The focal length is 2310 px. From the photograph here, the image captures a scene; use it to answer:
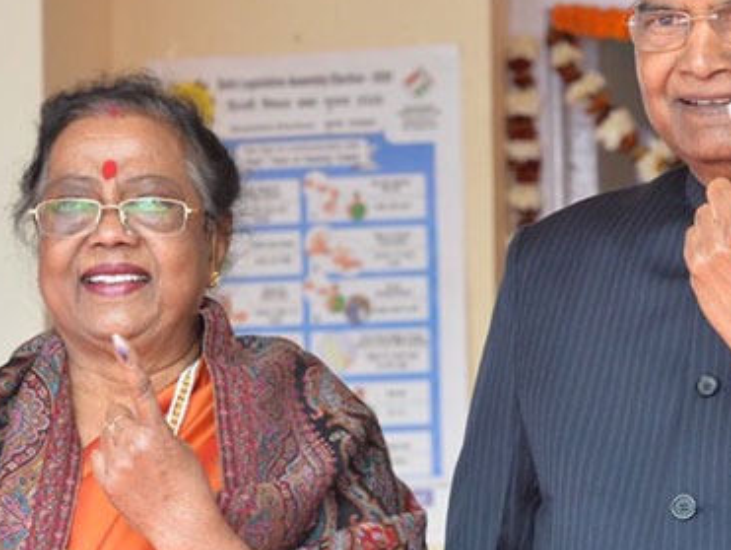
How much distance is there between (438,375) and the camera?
5737mm

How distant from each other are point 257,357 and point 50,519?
39cm

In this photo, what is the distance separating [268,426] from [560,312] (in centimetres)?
42

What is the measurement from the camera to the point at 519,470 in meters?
2.99

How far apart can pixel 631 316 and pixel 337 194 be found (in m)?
2.87

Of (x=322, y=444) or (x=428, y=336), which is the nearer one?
(x=322, y=444)

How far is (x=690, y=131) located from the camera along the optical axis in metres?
2.82

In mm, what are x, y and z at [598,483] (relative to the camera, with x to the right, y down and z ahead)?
(290, 260, 2866)

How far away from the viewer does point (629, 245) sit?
3043mm

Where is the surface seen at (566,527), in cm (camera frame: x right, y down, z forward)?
(25, 32, 288)

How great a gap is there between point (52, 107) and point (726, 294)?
3.64ft

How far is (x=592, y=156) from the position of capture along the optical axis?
5.98m

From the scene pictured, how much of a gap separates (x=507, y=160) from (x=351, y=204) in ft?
1.39

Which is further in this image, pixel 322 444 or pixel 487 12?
pixel 487 12

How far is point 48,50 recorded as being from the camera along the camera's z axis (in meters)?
4.93

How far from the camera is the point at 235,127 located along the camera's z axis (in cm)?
587

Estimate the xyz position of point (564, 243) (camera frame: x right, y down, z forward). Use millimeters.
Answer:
(268, -42, 3099)

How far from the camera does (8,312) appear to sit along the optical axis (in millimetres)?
4856

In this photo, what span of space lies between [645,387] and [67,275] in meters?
0.79

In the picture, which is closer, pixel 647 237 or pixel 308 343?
pixel 647 237

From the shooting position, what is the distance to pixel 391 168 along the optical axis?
227 inches
